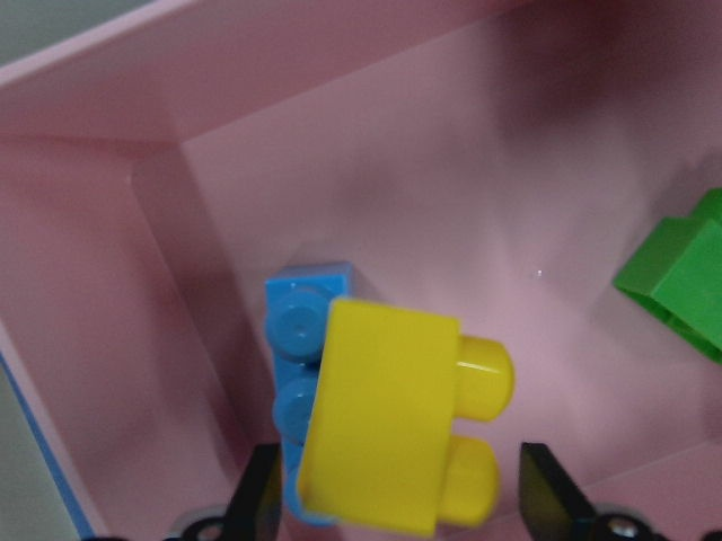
Q1. Camera distance of the blue block? Give it in millimeters. A rough figure will do. Tell me briefly. Not visible? Then just say "skip".
A1. 185 mm.

